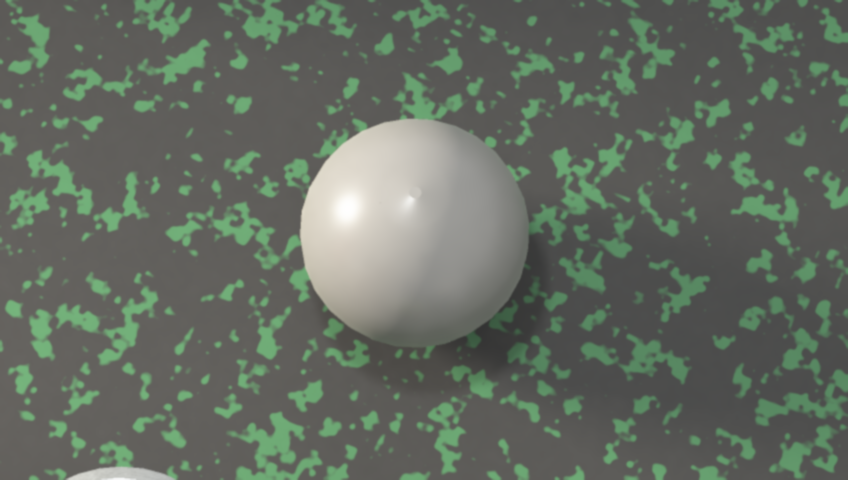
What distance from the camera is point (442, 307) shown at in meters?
0.627

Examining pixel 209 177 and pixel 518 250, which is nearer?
pixel 518 250

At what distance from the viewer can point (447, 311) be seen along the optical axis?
2.063ft

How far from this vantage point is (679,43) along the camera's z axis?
0.716 meters

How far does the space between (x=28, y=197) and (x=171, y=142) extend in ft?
0.168

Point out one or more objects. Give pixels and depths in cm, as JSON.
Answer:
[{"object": "ball", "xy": [414, 233], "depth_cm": 61.8}]

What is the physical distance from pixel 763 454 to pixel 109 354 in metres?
0.215

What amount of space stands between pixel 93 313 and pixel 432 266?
5.07 inches

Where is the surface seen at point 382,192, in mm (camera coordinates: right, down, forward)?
(-12, -14, 621)

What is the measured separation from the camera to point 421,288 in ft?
2.040

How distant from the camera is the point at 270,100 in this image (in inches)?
27.87

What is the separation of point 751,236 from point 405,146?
134 millimetres

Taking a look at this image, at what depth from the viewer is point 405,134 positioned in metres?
0.634

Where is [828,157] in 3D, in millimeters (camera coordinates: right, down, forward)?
(137, -28, 702)

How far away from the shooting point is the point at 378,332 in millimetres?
638

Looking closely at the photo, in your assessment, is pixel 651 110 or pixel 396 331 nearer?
pixel 396 331

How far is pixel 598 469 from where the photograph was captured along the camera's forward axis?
66.6cm
